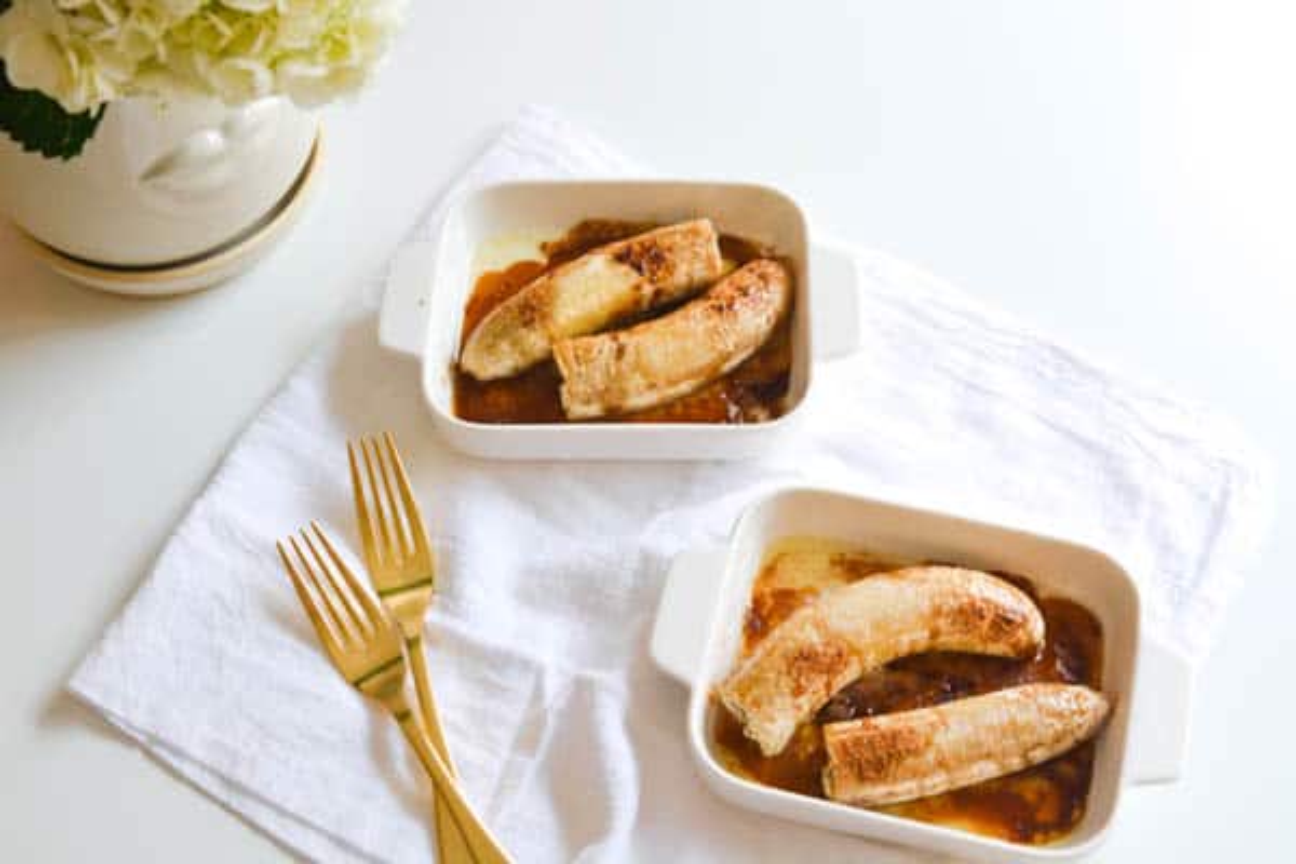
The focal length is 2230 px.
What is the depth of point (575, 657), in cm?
82.6
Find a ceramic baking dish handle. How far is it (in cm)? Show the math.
Location: (1158, 713)
Opposite edges: (1154, 783), (1165, 644)
Apparent size = √((1165 − 1154)² + (783 − 644)²) = 139 px
Actual size ≈ 4.8 cm
Distance from the camera = focal length × actual size / apparent size = 2230 × 4.8 / 139 = 77.0 cm
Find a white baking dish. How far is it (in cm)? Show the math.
Location: (551, 217)
Opposite edges: (383, 312), (854, 303)
Apparent size = √((854 − 383)² + (312 − 303)²) = 471 px
Actual size ≈ 18.7 cm
Distance from the camera = focal length × actual size / apparent size = 2230 × 18.7 / 471 = 88.5 cm
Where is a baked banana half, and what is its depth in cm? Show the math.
Location: (873, 640)
Opposite edges: (722, 696), (1016, 588)
Apparent size = √((1016 − 722)² + (696 − 588)²) = 313 px
Actual size ≈ 11.1 cm
Distance from the camera = focal length × actual size / apparent size = 2230 × 11.1 / 313 = 79.1 cm
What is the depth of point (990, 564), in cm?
82.2
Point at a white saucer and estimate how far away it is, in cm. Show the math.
Location: (195, 264)
Opposite edges: (74, 281), (299, 217)
Apparent size = √((299 − 74)² + (281 − 217)²) = 234 px
Actual size ≈ 9.4 cm
Distance from the camera = focal length × actual size / apparent size = 2230 × 9.4 / 234 = 89.6 cm
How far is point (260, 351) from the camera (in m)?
0.907
